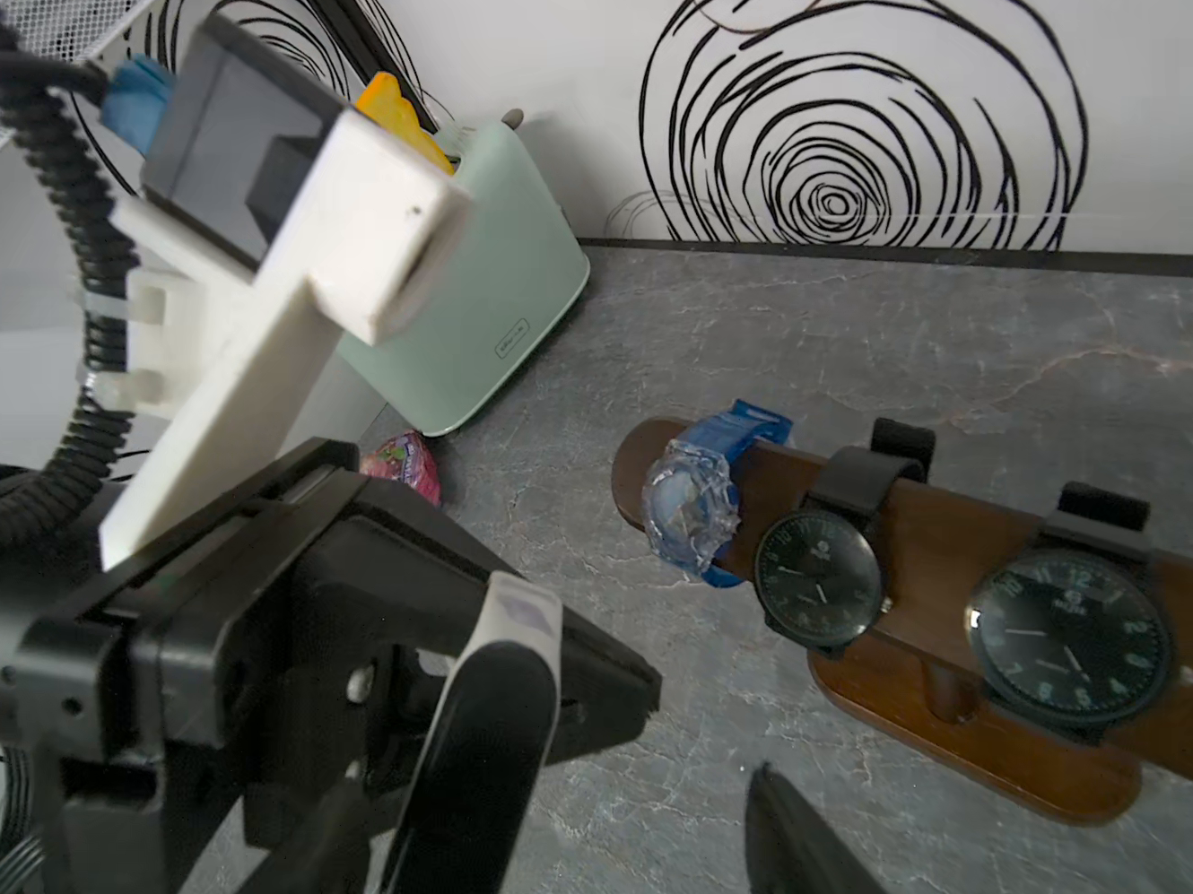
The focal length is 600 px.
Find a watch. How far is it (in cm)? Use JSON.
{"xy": [469, 781], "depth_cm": 9.4}
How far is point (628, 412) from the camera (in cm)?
48.5
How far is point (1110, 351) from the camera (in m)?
0.332
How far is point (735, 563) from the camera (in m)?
0.214
